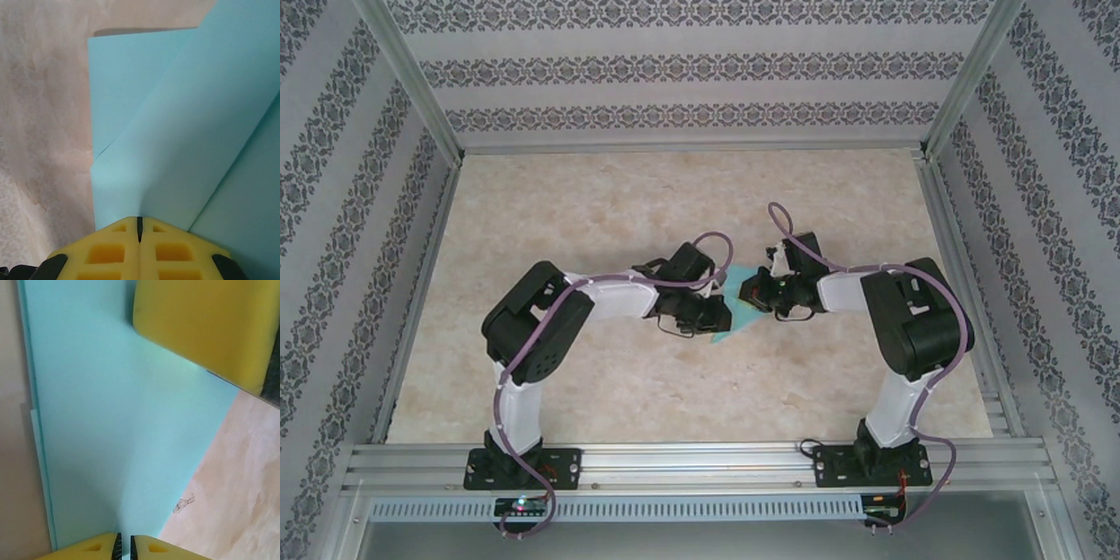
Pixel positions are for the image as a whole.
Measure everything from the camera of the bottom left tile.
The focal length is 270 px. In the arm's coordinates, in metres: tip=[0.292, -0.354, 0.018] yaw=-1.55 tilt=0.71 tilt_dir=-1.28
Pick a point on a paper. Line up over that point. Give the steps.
Paper: pixel (113, 417)
Going straight down, the gripper lands at: (119, 543)
Gap right in the picture ≈ -0.003 m
Gap up in the picture ≈ 0.045 m
Picture right, in the arm's axes = (cos(yaw), sin(yaw)) = (cos(-1.55), sin(-1.55)) = (0.021, -1.000)
Picture up, in the arm's axes = (-sin(yaw), cos(yaw)) = (1.000, 0.021)
Move = gap right × picture right + gap up × picture up = -0.003 × (0.021, -1.000) + 0.045 × (1.000, 0.021) = (0.045, 0.004) m
Target = tip + move = (0.292, -0.354) + (0.045, 0.004) = (0.337, -0.350) m
Distance to move = √(0.045² + 0.004²) = 0.045 m
Lined up before moving (within 0.02 m)? 0.045 ≥ 0.02, so no
